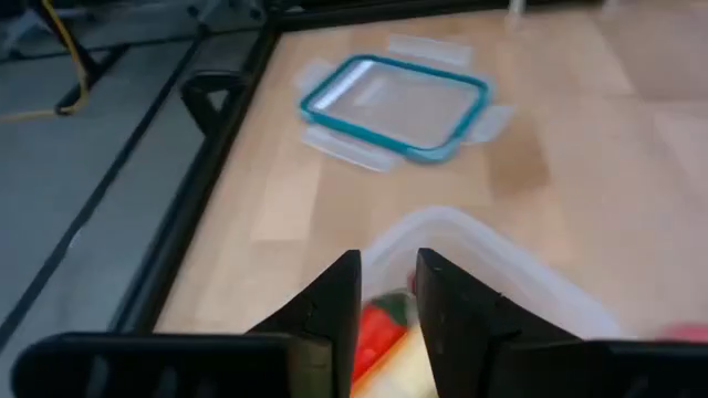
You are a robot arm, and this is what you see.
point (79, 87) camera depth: 222 cm.
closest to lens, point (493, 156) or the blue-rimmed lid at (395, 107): Point (493, 156).
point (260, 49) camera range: 45 cm.
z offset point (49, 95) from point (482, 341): 217 cm.
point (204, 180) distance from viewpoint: 32 cm.
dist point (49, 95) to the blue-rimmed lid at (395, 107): 279 cm.
